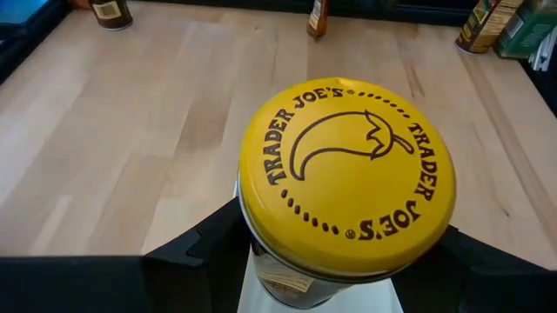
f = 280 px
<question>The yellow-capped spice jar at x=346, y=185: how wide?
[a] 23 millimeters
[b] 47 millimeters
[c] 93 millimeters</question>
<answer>b</answer>
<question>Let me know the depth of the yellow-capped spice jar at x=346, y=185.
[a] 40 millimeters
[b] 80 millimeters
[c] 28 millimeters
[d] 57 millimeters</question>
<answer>d</answer>
